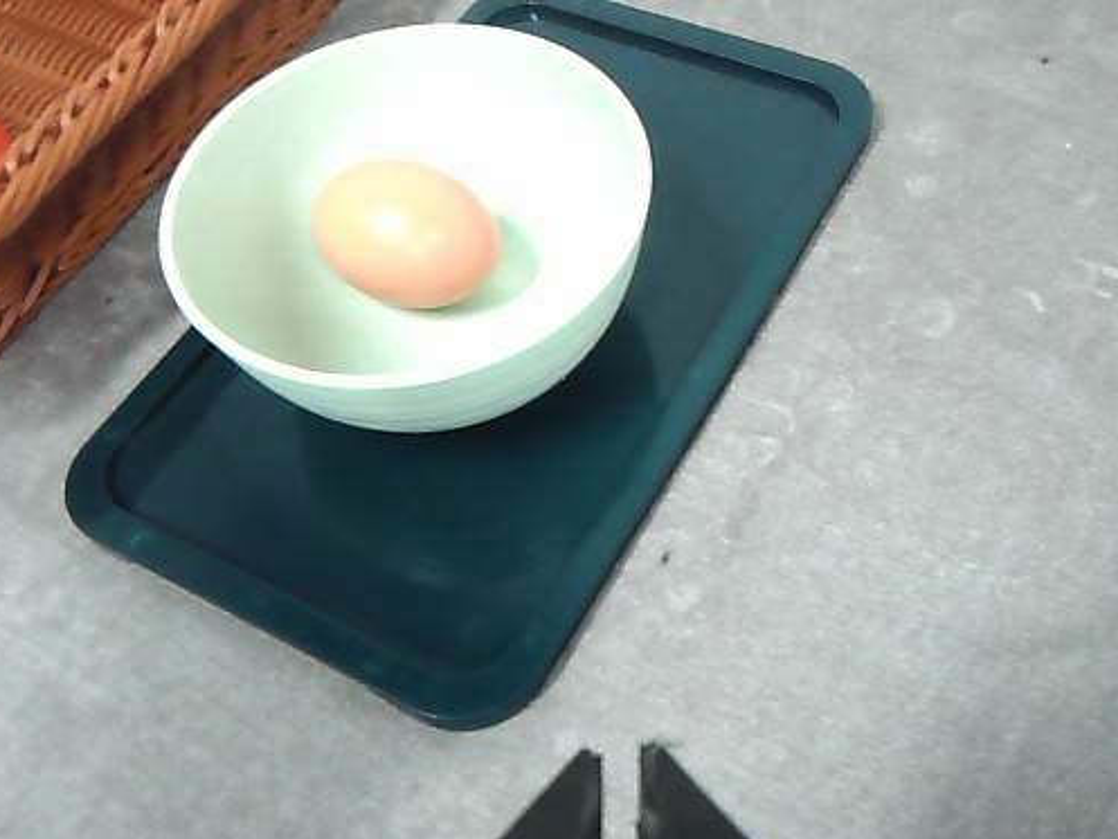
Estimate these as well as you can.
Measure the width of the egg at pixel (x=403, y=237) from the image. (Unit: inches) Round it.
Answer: 2in
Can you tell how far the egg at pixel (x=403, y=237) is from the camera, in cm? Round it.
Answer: 29cm
